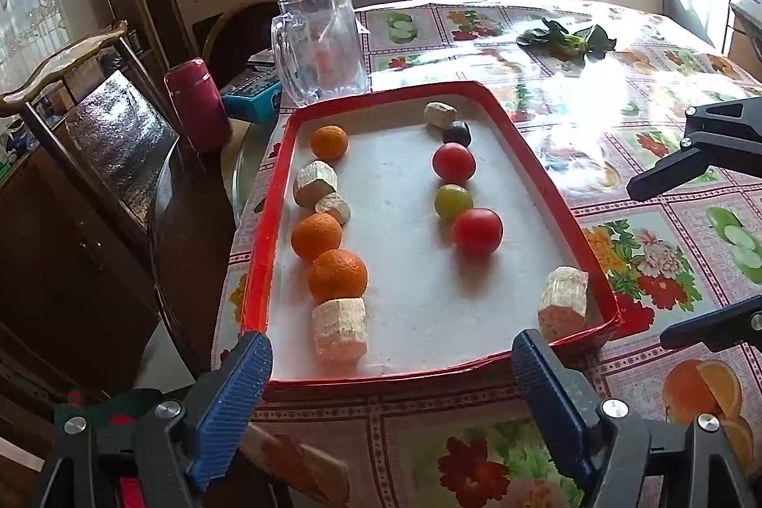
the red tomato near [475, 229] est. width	3.3 centimeters
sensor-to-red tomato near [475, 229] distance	22.0 centimeters
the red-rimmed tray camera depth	21.0 centimeters
